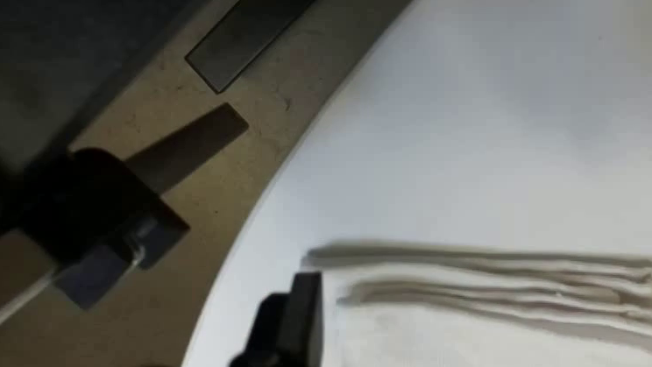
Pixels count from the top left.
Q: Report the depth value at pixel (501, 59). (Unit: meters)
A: approximately 0.231 m
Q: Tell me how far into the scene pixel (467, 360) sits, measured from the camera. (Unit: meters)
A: approximately 0.264 m
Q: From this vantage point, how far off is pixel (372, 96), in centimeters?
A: approximately 24.0 cm
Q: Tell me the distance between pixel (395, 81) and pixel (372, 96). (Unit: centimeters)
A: approximately 1.0 cm
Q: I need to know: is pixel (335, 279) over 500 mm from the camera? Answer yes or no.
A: no
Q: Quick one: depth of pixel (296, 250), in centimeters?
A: approximately 26.2 cm
